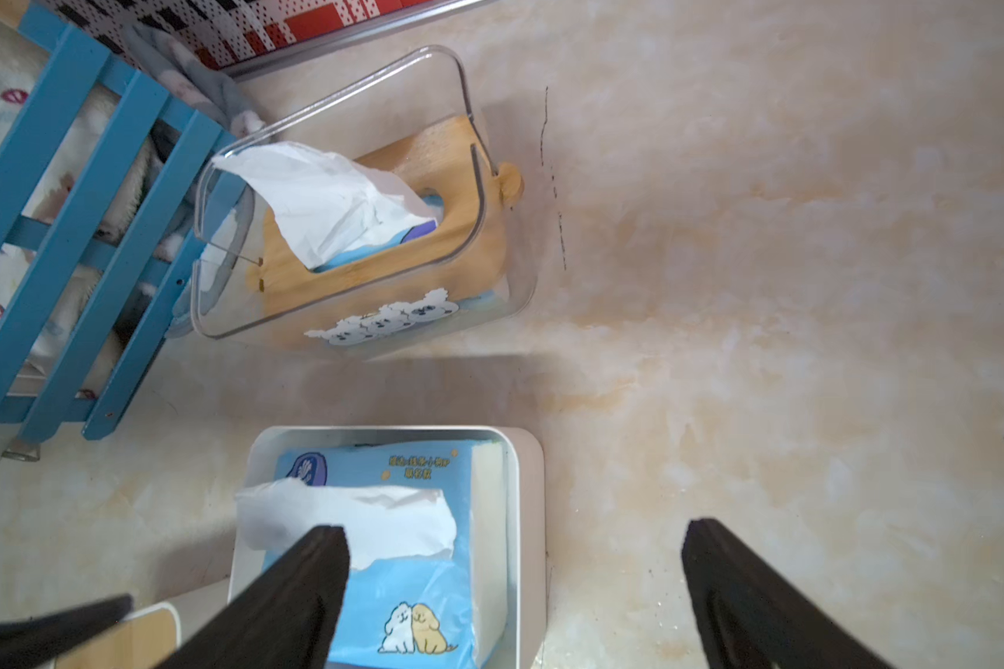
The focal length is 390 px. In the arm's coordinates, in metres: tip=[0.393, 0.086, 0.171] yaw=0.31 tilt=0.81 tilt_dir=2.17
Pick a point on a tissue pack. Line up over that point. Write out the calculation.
Tissue pack: pixel (422, 619)
Going straight down, the gripper lands at: (589, 499)
Error right in the picture ≈ -0.075 m
Error up in the picture ≈ -0.048 m
Picture right, in the arm's axes = (cos(yaw), sin(yaw)) = (cos(0.31), sin(0.31)) = (0.952, 0.305)
Picture up, in the arm's axes = (-sin(yaw), cos(yaw)) = (-0.305, 0.952)
Move = error right · picture right + error up · picture up = -0.075 · (0.952, 0.305) + (-0.048) · (-0.305, 0.952) = (-0.057, -0.069) m
Target = tip + move = (0.393, 0.086) + (-0.057, -0.069) = (0.336, 0.017) m
Length of the move = √((-0.057)² + (-0.069)²) = 0.089 m
Already lined up (within 0.02 m)? 0.089 ≥ 0.02, so no
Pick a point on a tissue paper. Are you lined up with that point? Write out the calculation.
Tissue paper: pixel (345, 206)
Going straight down, the gripper lands at: (589, 499)
Error right in the picture ≈ -0.135 m
Error up in the picture ≈ 0.164 m
Picture right, in the arm's axes = (cos(yaw), sin(yaw)) = (cos(0.31), sin(0.31)) = (0.952, 0.305)
Picture up, in the arm's axes = (-sin(yaw), cos(yaw)) = (-0.305, 0.952)
Move = error right · picture right + error up · picture up = -0.135 · (0.952, 0.305) + 0.164 · (-0.305, 0.952) = (-0.179, 0.115) m
Target = tip + move = (0.393, 0.086) + (-0.179, 0.115) = (0.214, 0.201) m
Length of the move = √((-0.179)² + 0.115²) = 0.213 m
Lined up (within 0.02 m)? 0.213 ≥ 0.02, so no
